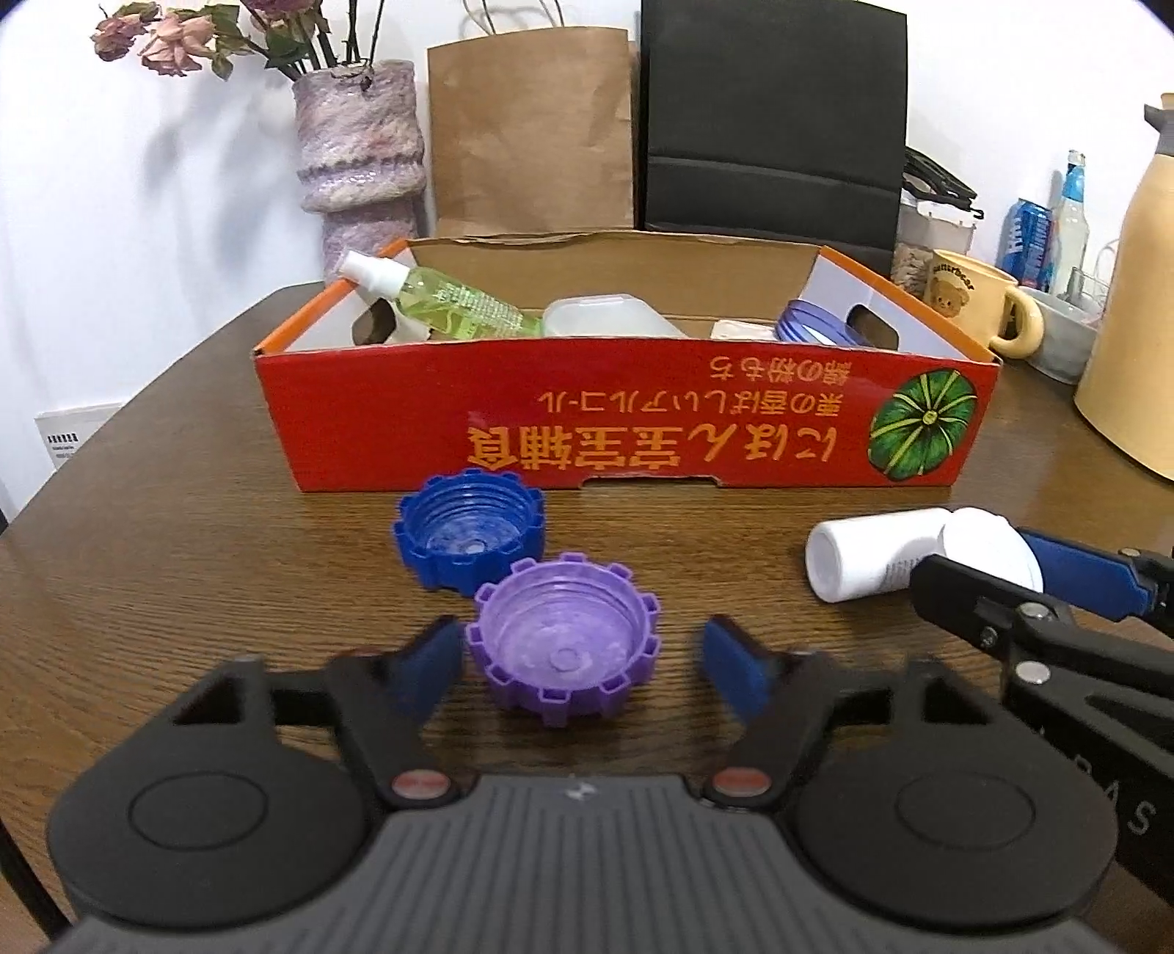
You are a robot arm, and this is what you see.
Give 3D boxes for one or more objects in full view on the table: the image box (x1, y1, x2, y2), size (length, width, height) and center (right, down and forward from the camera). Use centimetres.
- purple plastic gear cap: [466, 553, 660, 727]; [5.3, 5.1, 2.2]; [-0.6, 5.1, 15.5] cm

